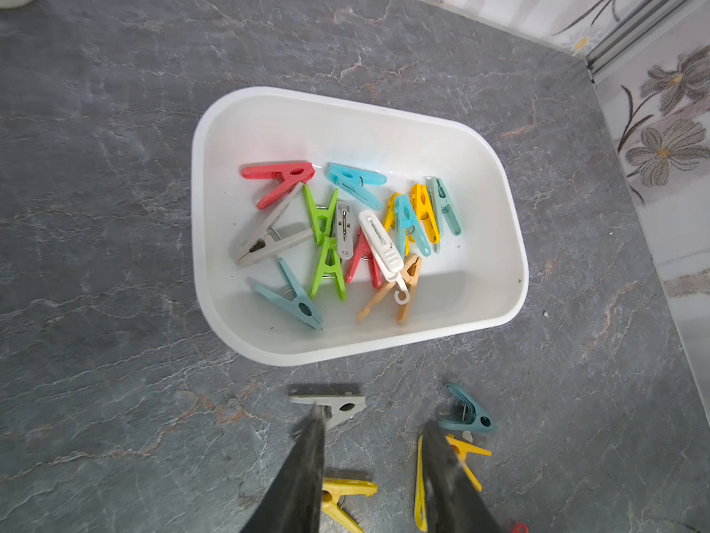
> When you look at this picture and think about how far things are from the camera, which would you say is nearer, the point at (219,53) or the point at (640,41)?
point at (219,53)
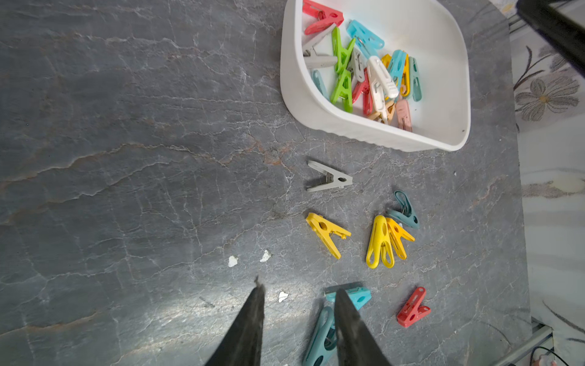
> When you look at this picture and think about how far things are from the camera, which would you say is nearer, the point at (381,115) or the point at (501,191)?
point at (381,115)
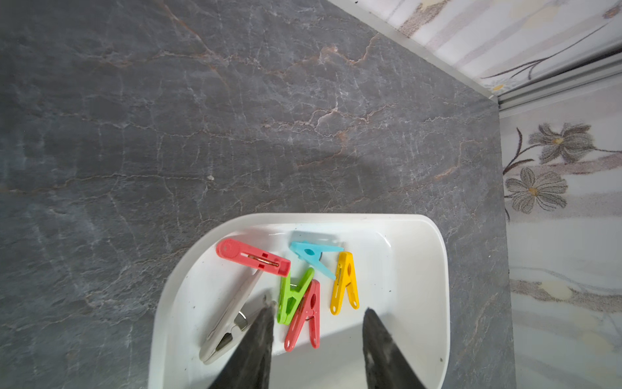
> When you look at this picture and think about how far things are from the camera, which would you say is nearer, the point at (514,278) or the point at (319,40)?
point at (319,40)
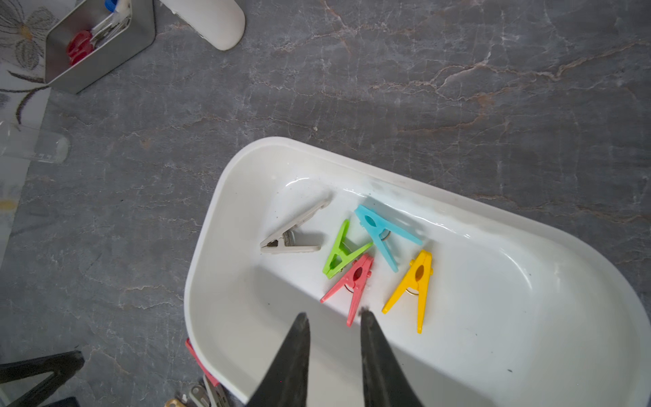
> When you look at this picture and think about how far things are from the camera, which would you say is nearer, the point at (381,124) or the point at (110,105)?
point at (381,124)
